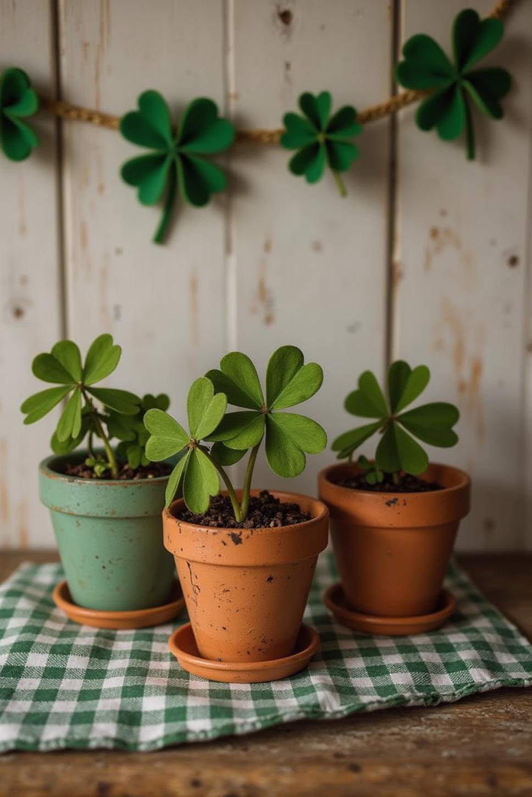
the green felt shamrock cutout @ (175, 154) how wide
9.5 centimeters
Planning a pinch grasp on the terracotta flower pot @ (247, 581): how wide is it?
9.4 centimeters
how long is the thing, the green ceramic pot @ (109, 536)
10.5 centimeters
How much does the small shamrock sprout @ (238, 427) measure along its longest side?
10.8 centimeters
I'm curious how long the clay saucer @ (241, 669) is.
7.8 centimeters
